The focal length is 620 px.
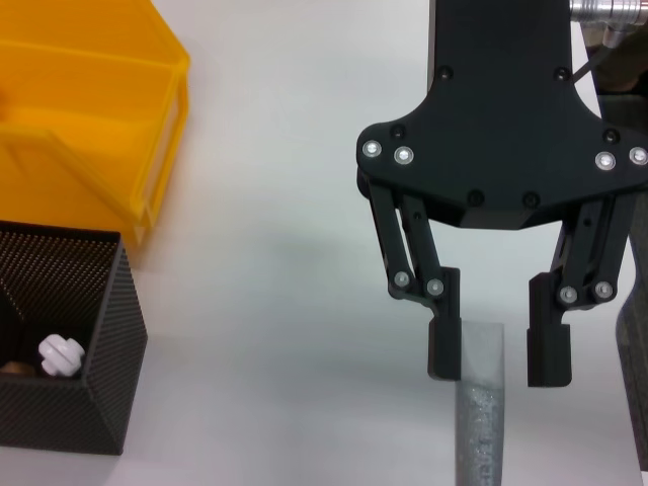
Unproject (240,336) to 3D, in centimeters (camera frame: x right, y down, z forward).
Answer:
(-4.7, 5.6, 37.8)

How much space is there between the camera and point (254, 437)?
0.34m

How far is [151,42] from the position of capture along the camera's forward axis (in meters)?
0.41

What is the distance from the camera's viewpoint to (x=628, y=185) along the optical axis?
0.617ft

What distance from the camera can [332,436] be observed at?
0.35 meters

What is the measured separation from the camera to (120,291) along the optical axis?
28.7 centimetres

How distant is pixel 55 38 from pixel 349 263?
24.4 centimetres

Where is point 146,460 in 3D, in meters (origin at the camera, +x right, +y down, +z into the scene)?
(-0.091, 0.115, 0.332)

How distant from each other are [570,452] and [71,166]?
1.041 ft

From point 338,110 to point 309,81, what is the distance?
0.04 meters

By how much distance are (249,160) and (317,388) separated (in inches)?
7.15

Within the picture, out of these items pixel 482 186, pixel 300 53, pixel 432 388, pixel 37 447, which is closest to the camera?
pixel 482 186

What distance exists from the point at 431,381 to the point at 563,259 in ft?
0.64

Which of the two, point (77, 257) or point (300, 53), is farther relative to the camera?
point (300, 53)

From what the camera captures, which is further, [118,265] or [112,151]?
[112,151]

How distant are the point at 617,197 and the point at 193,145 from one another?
1.085ft

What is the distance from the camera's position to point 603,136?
0.630ft

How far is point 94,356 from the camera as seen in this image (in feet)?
0.83

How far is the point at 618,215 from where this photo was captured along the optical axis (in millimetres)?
193

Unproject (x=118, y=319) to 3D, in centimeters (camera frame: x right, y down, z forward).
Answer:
(-9.3, 3.5, 29.2)

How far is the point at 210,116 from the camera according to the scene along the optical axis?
0.48 m

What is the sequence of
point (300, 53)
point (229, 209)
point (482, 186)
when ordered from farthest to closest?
1. point (300, 53)
2. point (229, 209)
3. point (482, 186)

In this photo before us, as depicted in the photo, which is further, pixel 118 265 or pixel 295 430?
pixel 295 430
